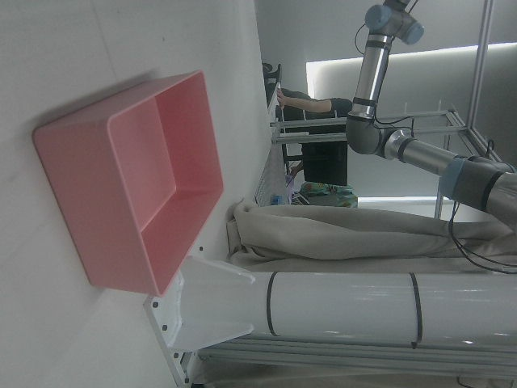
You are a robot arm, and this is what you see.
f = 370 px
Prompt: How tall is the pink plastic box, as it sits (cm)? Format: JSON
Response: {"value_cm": 9.9}

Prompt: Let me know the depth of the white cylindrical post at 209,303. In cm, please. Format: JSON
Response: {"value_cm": 71.9}

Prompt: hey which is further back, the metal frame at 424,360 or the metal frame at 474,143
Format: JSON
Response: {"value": "metal frame at 474,143"}

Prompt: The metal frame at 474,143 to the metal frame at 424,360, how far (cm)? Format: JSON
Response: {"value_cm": 109.3}

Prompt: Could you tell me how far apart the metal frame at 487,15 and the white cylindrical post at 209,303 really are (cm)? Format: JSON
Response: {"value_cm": 147.6}

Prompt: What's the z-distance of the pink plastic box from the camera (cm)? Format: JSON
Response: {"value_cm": 61.2}

